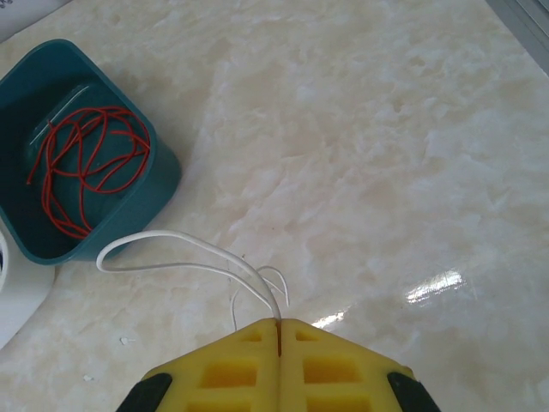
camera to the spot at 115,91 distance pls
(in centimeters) about 31.9 centimeters
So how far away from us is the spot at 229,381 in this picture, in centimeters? about 7.2 centimeters
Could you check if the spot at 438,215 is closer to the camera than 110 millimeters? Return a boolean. false
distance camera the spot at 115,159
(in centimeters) about 37.4 centimeters
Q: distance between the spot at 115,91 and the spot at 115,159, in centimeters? about 8.2 centimeters
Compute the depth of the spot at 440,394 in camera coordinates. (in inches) about 9.5 inches
